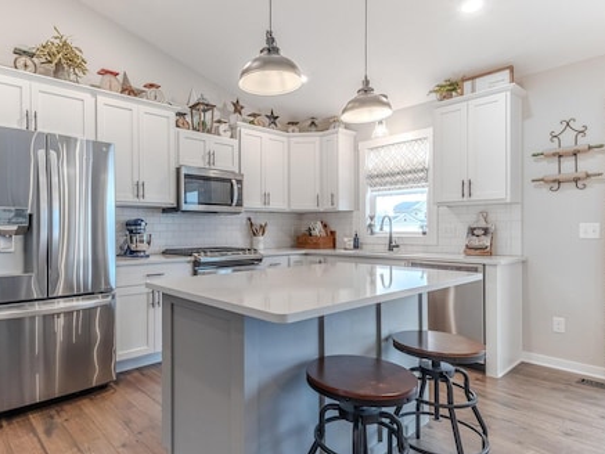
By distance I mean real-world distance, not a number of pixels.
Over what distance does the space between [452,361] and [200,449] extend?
1188 mm

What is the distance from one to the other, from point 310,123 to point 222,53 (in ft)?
4.97

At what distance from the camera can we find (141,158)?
3.47 metres

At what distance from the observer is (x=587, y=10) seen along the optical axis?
122 inches

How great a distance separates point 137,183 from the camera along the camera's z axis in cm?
344

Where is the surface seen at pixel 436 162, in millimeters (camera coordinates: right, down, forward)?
(1263, -614, 4003)

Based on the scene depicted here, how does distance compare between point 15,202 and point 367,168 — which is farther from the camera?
point 367,168

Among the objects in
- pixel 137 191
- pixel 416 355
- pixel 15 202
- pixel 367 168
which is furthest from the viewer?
pixel 367 168

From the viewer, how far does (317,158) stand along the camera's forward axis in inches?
195

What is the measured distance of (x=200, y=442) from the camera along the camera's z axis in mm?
1602

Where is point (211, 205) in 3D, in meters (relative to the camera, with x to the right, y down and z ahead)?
(-0.97, -0.22, 3.98)

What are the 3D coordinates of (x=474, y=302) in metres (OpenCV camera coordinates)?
(1.40, 0.64, 3.46)

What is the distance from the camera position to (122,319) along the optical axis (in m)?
3.01

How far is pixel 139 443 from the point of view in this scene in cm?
203

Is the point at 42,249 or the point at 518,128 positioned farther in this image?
the point at 518,128

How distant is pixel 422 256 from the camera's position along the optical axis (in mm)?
3767

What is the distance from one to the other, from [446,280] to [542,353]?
2.23m

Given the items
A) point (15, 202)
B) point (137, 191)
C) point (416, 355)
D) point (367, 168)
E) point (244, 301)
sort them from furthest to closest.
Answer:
point (367, 168)
point (137, 191)
point (15, 202)
point (416, 355)
point (244, 301)

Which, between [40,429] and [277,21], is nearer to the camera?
[40,429]

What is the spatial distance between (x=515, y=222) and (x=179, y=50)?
3712mm

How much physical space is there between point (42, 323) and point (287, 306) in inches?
78.8

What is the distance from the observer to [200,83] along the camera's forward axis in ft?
14.5

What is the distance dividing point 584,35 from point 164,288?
363cm
